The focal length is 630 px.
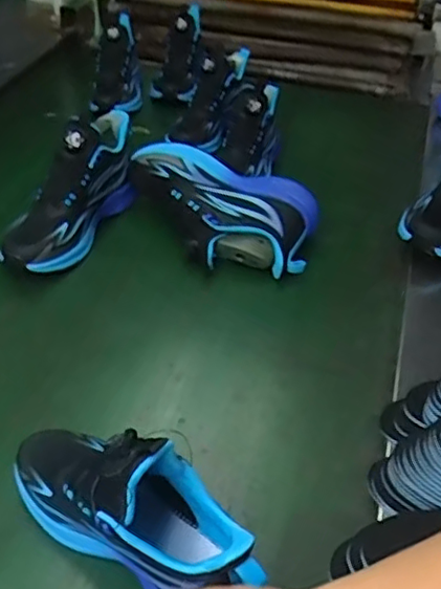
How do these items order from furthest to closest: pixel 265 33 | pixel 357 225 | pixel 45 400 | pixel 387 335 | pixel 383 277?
pixel 265 33 → pixel 357 225 → pixel 383 277 → pixel 387 335 → pixel 45 400

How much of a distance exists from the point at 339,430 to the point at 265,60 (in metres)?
1.043

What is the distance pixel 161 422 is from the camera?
64.5 cm

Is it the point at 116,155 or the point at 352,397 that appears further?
the point at 116,155

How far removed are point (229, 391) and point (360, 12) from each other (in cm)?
117.6

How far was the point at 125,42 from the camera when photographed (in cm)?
121.3

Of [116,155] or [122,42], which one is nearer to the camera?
[116,155]

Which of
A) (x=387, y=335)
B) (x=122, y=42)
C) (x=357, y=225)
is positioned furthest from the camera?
(x=122, y=42)

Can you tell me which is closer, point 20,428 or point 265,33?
point 20,428

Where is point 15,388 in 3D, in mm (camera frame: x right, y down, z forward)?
(-217, 99, 663)

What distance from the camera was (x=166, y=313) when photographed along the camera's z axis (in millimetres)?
756

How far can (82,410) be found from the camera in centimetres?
65.0

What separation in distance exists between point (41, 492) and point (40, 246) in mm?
349

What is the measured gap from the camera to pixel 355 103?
1.360 meters

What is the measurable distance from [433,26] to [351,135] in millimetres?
329

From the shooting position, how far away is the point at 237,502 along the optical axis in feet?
1.931

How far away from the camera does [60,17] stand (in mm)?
1467

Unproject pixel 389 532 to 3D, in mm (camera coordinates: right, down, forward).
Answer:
(136, 192, 504)

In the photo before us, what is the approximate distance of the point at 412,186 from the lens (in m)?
1.312

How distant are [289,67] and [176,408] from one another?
1013 millimetres

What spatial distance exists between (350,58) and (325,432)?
1.047 metres

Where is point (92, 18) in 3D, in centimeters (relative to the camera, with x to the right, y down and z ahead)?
(-29.8, -64.2, 150.4)

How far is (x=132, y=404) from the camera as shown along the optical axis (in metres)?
0.652
